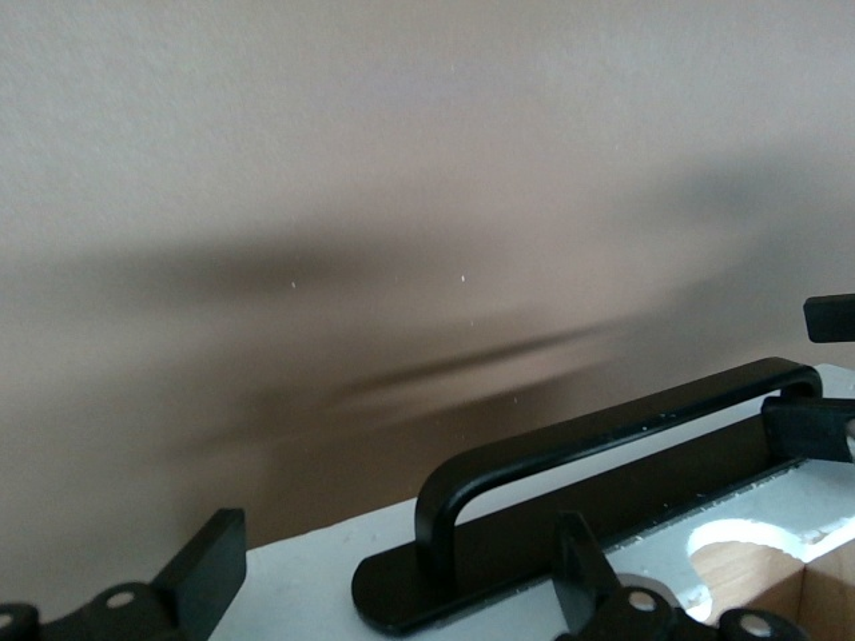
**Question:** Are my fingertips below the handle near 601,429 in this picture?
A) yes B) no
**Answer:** A

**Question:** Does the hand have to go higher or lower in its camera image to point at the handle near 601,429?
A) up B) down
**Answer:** A

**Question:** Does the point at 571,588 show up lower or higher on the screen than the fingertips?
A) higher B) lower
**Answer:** B

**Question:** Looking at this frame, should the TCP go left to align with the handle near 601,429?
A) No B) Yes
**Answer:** A

